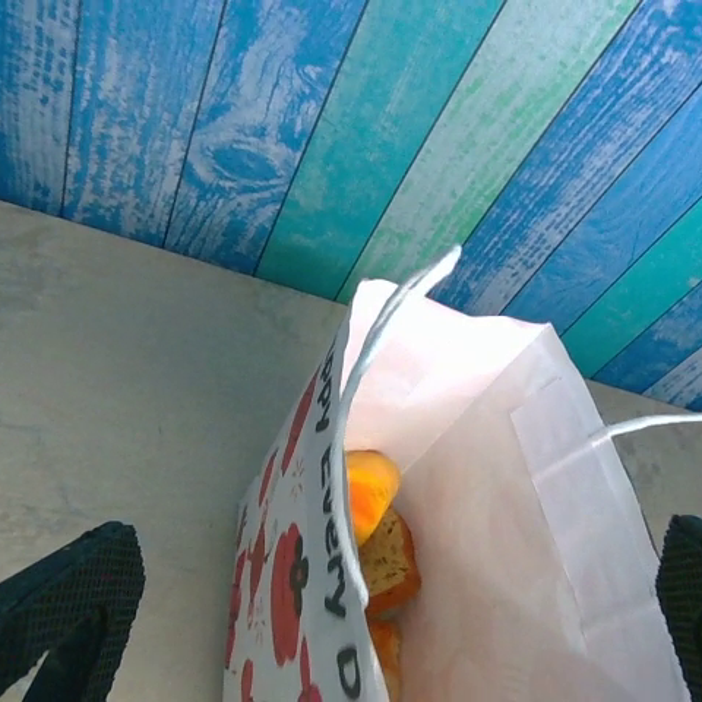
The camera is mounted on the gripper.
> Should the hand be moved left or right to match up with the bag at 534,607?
right
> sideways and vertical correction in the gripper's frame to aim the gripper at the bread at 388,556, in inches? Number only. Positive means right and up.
[-0.3, -9.0]
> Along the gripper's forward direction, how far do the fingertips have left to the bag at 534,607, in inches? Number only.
5.1
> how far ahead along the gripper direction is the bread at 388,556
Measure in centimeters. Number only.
21.3
